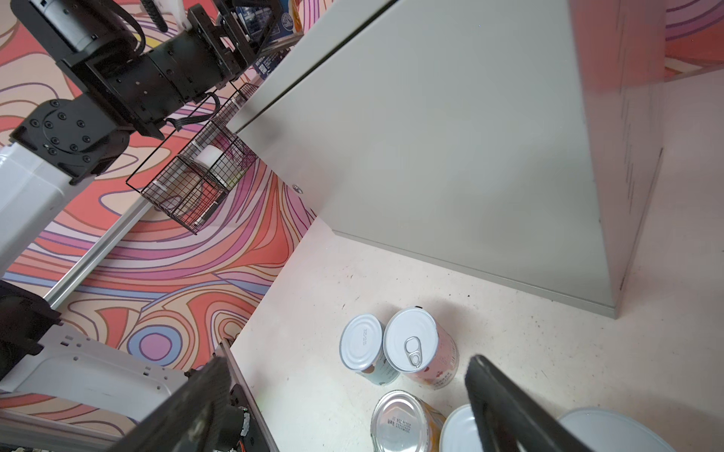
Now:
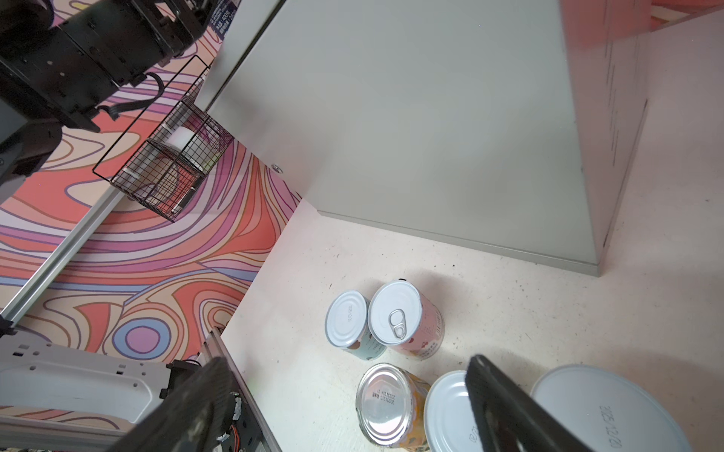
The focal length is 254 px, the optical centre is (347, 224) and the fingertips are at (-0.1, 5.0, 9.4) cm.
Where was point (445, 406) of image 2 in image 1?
[461, 439]
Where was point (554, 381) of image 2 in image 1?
[571, 423]
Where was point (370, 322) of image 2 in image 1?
[385, 347]
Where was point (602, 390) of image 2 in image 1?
[620, 436]
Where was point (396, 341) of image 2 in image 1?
[411, 368]
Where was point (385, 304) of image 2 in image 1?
[400, 330]
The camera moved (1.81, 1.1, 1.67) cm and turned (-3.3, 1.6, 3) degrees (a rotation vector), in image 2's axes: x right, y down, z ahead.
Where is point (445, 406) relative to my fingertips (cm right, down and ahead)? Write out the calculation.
Match in image 1: (461, 439)
Lens distortion: small
Without the rotation = (461, 439) rotated by (3.3, -1.6, -3) degrees = (458, 407)
Disparity in x = 458 - 445 = 13 px
Pixels from centre = 458 - 347 = 111 px
Depth = (focal length * move right - pixels from centre * move ahead) / disparity = (254 * 1.81 - 111 * 1.67) / 13 = (459.74 - 185.37) / 13 = 274.37 / 13 = 21.1 cm
Right of the camera: about 8.3 cm
Down from the camera: about 14.2 cm
From the fingertips = (right, down, depth) - fingertips = (8.3, 14.2, 21.1) - (-0.1, 5.0, 9.4) = (8.4, 9.2, 11.7) cm
If I closed now, would that point be between the fingertips? no
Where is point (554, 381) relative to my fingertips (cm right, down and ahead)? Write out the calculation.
Match in image 1: (571, 423)
Lens distortion: small
Without the rotation = (571, 423) rotated by (3.3, -1.6, -3) degrees = (559, 385)
Disparity in x = 559 - 554 = 5 px, too small to triangulate
Estimated depth: about 18.7 cm
Right of the camera: about 15.3 cm
Down from the camera: about 10.9 cm
From the fingertips = (right, down, depth) - fingertips = (15.3, 10.9, 18.7) - (-0.1, 5.0, 9.4) = (15.4, 5.9, 9.3) cm
If I closed now, would that point be between the fingertips? no
